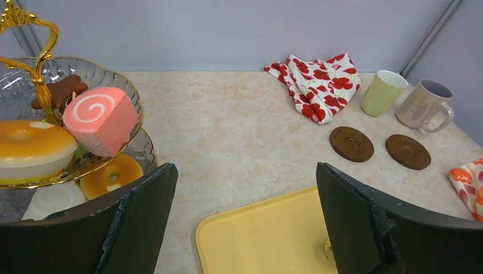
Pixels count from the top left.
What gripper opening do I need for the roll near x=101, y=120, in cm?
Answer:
I'd say 5.8 centimeters.
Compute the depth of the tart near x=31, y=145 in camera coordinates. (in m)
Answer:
Estimated at 0.181 meters.
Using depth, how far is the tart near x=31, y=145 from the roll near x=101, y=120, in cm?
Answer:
Around 5.0 centimeters.
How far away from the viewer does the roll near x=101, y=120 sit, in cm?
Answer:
The depth is 20.8 centimeters.
